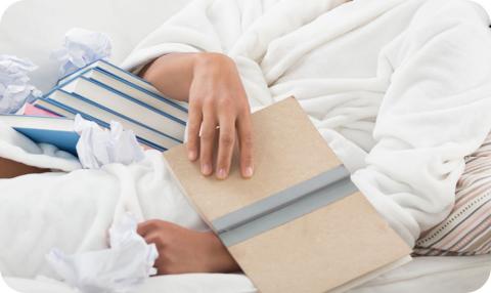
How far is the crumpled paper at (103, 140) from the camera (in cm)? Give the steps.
Endpoints: (75, 148), (143, 148)
Actual span ≈ 9.7 cm
Span in the image = 143 - 75 = 68 px
Focal length ≈ 1250 px
Distance = focal length * actual span / span in the image = 1250 * 9.7 / 68 = 178.3 cm
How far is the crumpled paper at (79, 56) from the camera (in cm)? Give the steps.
Endpoints: (55, 58), (107, 36)
Actual span ≈ 9.7 cm
Span in the image = sqrt((107 - 55)^2 + (58 - 36)^2) = 56 px
Distance = focal length * actual span / span in the image = 1250 * 9.7 / 56 = 216.5 cm
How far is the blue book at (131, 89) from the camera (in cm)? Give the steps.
Endpoints: (65, 76), (186, 111)
Actual span ≈ 20.4 cm
Span in the image = sqrt((186 - 65)^2 + (111 - 76)^2) = 126 px
Distance = focal length * actual span / span in the image = 1250 * 20.4 / 126 = 202.4 cm
